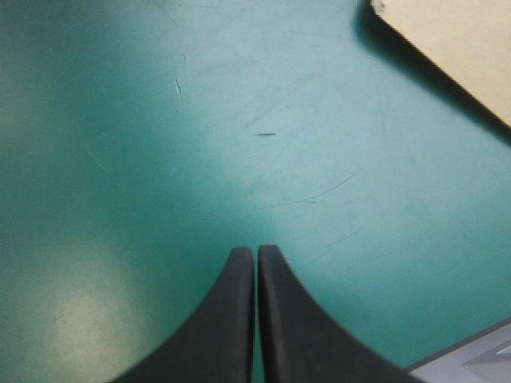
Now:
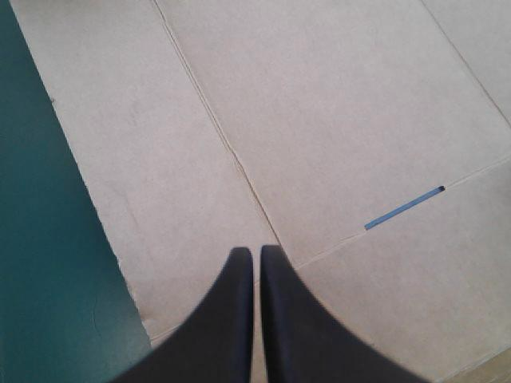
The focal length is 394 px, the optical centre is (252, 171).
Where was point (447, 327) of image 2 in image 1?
[415, 106]
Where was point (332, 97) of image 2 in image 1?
out of view
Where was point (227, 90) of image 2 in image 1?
out of view
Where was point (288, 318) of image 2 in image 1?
on the gripper
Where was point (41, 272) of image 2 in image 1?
out of view
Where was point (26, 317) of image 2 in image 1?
out of view
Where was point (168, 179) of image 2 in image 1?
out of view
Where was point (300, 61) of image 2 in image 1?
out of view
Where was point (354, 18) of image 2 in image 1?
out of view
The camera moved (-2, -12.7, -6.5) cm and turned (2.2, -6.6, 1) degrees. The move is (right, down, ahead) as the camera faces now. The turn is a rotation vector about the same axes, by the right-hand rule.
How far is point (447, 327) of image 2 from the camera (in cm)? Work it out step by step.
Same point in image 1: (415, 106)
Lens distortion: small
With the camera's turn undone = (415, 106) rotated by (-2.2, 6.6, -1) degrees = (469, 115)
Parallax in y = 115 - 327 = -212 px
Pixels from centre = 115 - 171 = -56 px
Depth = (focal length · move down - pixels from centre · move ahead) / parallax = (394 · (-12.7) - (-56) · (-6.5)) / (-212) = (-5003.8 - 364) / (-212) = -5367.8 / (-212) = 25.3 cm
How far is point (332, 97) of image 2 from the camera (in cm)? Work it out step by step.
Same point in image 1: out of view, so can't triangulate
Depth ≈ 29.1 cm
